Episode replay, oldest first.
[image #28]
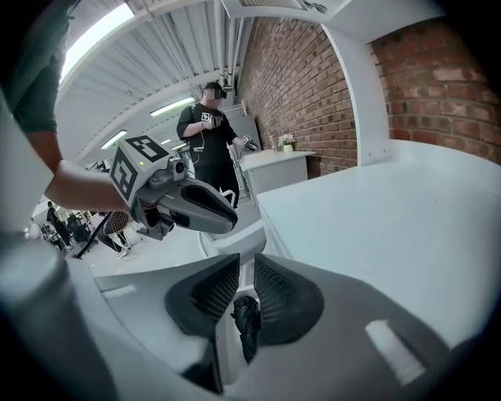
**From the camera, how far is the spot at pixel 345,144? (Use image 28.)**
58 centimetres

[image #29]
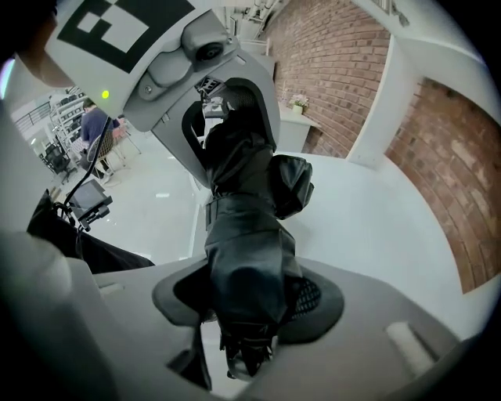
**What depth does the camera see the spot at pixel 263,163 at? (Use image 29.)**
11 centimetres

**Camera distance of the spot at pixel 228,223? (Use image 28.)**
17 centimetres

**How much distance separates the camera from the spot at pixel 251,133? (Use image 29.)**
11 centimetres

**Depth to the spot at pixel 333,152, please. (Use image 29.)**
76 centimetres

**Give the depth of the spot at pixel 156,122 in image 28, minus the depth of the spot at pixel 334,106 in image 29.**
250 centimetres

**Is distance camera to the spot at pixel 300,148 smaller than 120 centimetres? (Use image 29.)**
yes

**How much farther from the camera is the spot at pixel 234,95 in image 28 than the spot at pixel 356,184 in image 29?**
231 centimetres

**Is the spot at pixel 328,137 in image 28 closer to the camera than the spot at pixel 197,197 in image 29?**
no

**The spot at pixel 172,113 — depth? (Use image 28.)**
302 centimetres

